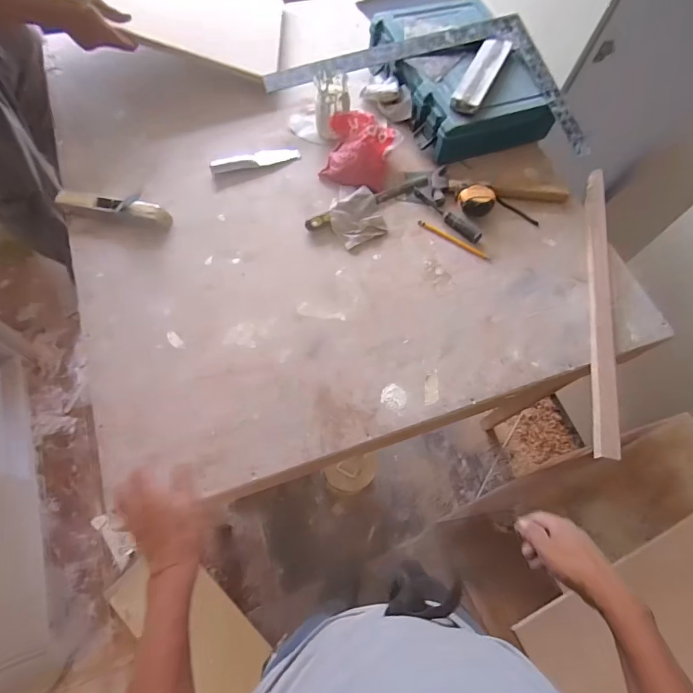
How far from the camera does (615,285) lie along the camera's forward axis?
32.95 inches

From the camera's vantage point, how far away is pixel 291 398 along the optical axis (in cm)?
70.0

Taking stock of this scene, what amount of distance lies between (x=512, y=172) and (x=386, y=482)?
98.6 centimetres

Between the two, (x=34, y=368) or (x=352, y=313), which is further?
(x=34, y=368)

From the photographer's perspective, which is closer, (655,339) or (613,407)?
(613,407)

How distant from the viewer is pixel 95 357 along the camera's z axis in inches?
27.66

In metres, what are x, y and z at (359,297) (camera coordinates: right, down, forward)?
(0.024, -0.091, 0.796)

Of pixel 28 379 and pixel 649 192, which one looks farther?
pixel 28 379

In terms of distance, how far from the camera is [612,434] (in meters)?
0.698

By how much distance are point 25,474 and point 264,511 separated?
0.752 metres

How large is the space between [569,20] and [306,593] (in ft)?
5.809

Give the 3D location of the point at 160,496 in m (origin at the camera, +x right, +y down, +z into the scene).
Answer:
(-0.226, 0.182, 0.494)

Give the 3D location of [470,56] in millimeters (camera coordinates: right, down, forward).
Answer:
(270, -632, 944)

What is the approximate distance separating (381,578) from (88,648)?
0.863 m

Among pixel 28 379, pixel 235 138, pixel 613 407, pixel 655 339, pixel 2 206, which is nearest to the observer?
pixel 613 407

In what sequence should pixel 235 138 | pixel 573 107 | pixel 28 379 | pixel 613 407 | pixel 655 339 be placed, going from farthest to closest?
pixel 28 379, pixel 573 107, pixel 235 138, pixel 655 339, pixel 613 407

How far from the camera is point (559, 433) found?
59.26 inches

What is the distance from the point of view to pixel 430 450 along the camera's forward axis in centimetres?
145.5

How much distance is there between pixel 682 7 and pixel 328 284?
0.973 m

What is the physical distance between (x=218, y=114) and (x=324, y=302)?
52.0 cm

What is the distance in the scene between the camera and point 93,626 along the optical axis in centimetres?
116.0

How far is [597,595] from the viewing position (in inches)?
17.72

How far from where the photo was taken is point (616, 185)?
1.256 meters
